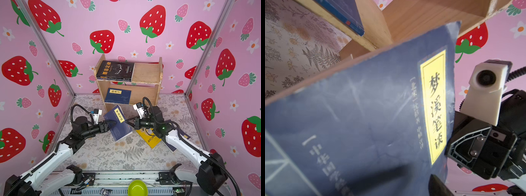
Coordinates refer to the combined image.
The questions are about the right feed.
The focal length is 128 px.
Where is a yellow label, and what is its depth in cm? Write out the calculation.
Position in the image: (434, 106)
Endpoints: (433, 56), (433, 163)
Apparent span = 163 − 56 = 107 px
True span ≈ 9.2 cm
Distance from the camera = focal length × true span ÷ apparent span = 128 × 9.2 ÷ 107 = 11.0 cm
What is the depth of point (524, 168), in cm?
25.7
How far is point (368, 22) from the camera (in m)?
0.261
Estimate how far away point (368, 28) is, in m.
0.247
